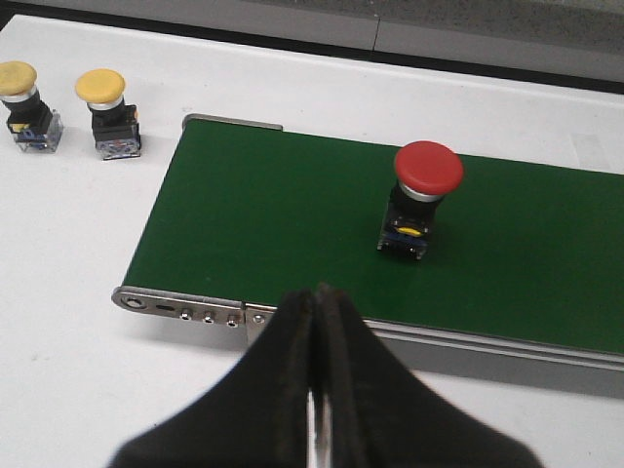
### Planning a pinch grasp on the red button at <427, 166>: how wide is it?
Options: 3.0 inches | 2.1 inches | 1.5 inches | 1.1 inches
1.5 inches

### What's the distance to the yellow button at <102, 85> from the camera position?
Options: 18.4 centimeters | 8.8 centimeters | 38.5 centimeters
38.5 centimeters

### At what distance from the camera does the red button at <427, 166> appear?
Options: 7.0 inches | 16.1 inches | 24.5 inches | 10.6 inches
10.6 inches

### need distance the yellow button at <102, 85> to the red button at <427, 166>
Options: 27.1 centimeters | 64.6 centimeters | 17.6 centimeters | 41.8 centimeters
27.1 centimeters

